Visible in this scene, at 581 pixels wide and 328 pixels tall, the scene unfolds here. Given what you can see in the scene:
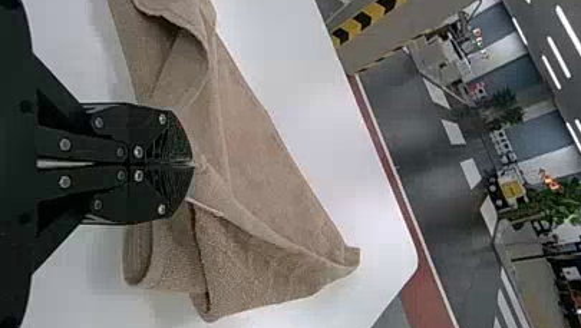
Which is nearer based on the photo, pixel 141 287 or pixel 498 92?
pixel 141 287

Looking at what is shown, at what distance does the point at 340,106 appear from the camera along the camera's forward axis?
57.3cm

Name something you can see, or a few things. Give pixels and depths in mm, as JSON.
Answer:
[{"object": "towel", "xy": [254, 149], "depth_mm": 358}]

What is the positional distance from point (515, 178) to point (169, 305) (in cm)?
893.3

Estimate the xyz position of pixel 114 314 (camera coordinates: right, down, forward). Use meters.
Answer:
(-0.121, 0.104, 0.216)

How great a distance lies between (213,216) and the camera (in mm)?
288

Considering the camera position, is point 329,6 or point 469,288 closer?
point 329,6

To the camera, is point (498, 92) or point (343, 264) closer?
point (343, 264)

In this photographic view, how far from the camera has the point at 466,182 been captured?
5809 mm

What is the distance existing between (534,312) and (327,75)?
7438 millimetres

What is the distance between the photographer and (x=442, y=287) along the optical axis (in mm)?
2931

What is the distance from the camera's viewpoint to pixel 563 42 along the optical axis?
284.61 inches

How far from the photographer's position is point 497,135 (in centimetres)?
1286.2

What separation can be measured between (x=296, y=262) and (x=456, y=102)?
10.184 meters

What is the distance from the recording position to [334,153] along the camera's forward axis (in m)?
0.495

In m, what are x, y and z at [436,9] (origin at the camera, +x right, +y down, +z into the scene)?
(1.108, -1.174, 2.308)

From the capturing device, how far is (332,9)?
7.451 feet

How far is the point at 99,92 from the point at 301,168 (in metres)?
0.243
